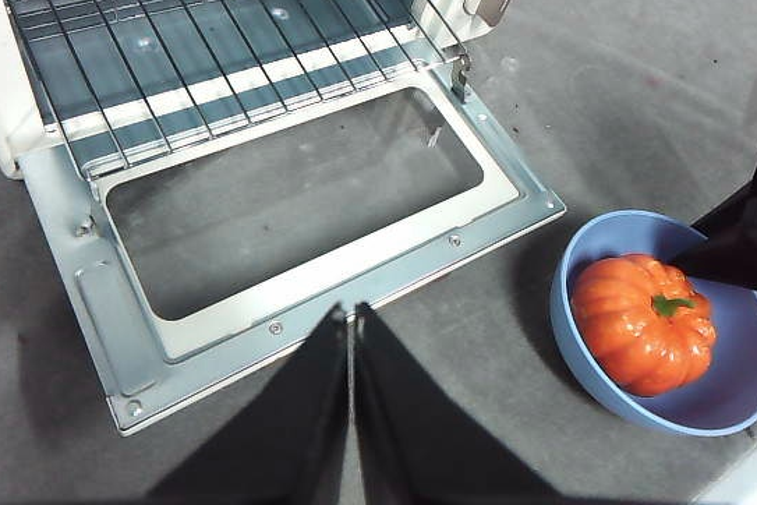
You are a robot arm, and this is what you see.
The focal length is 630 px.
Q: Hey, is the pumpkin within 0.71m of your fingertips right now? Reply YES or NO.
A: YES
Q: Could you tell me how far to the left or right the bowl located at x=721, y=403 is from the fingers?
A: Approximately 0.215m to the right.
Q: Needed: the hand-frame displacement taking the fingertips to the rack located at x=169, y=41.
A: 0.130m to the left, 0.000m up and 0.346m forward, gripper frame.
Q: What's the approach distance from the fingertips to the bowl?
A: 0.195m from the fingertips.
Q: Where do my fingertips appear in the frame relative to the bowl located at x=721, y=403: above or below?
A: The fingertips appear above the bowl located at x=721, y=403 in the frame.
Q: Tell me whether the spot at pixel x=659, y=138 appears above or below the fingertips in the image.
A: The spot at pixel x=659, y=138 appears above the fingertips in the image.
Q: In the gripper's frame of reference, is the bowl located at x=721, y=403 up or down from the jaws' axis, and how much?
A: The up/down move of the end effector in its own frame that lines it up with the bowl located at x=721, y=403 is 0.187m down.
